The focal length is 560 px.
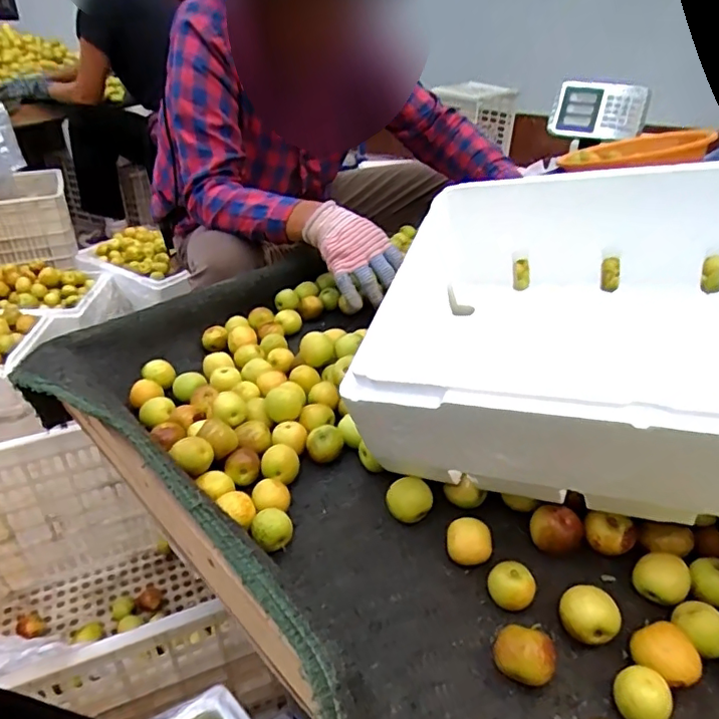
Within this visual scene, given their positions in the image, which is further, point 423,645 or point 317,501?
point 317,501

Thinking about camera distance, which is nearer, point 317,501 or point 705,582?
point 705,582

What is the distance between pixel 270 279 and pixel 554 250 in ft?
1.217

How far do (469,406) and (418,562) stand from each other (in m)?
0.148

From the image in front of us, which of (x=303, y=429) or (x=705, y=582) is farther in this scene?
(x=303, y=429)

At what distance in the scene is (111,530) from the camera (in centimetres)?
86.4

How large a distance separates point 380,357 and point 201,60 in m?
0.581

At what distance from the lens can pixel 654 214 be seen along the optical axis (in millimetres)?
470

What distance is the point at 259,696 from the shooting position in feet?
2.199

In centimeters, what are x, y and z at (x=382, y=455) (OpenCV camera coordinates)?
(1.7, 7.4, 43.3)

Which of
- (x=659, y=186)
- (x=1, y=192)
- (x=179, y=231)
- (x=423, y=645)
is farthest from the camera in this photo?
(x=1, y=192)

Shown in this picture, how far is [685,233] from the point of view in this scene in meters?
0.471

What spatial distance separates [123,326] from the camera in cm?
64.9

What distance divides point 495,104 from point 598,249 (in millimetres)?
1840

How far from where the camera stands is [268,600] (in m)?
0.330

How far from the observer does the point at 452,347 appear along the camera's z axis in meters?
0.559

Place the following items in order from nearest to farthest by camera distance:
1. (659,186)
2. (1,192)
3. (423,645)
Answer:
(423,645), (659,186), (1,192)

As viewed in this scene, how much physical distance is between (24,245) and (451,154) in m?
1.423

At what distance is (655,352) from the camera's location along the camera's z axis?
522mm

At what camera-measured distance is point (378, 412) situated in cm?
39.1

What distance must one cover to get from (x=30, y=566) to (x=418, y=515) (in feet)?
2.301

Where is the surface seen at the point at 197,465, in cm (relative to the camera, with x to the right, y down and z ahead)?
(-13.3, 8.7, 45.6)

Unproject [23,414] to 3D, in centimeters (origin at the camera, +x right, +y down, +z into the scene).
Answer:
(-72.5, 11.8, 119.9)
